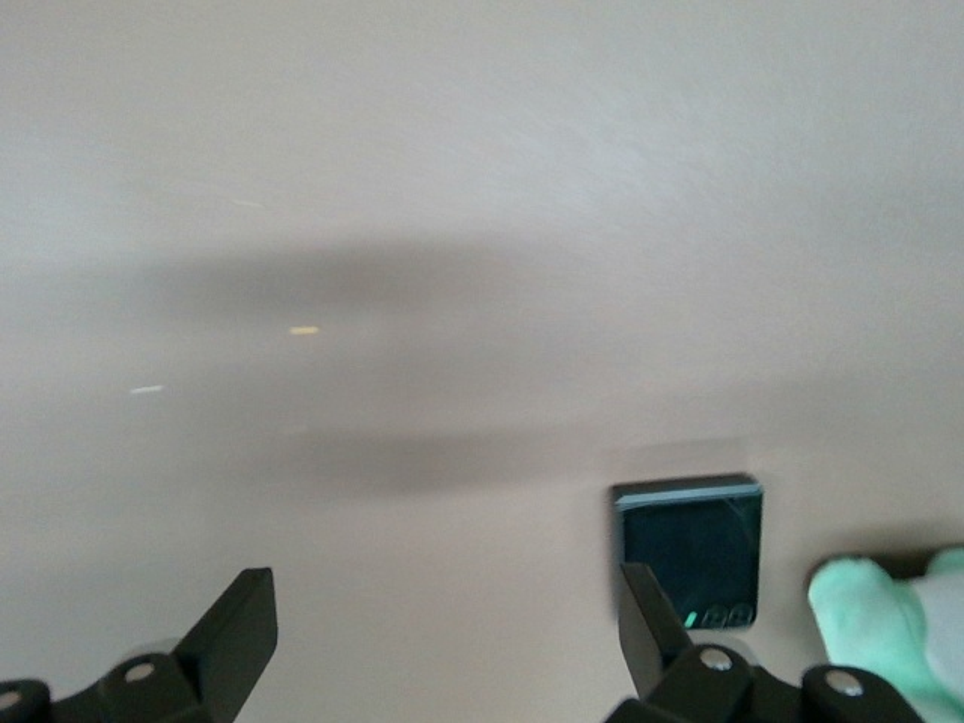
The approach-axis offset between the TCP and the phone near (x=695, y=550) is 4.7 inches.
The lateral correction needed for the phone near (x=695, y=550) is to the right.
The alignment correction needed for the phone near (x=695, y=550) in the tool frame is 4.6 inches to the right and 1.8 inches down.
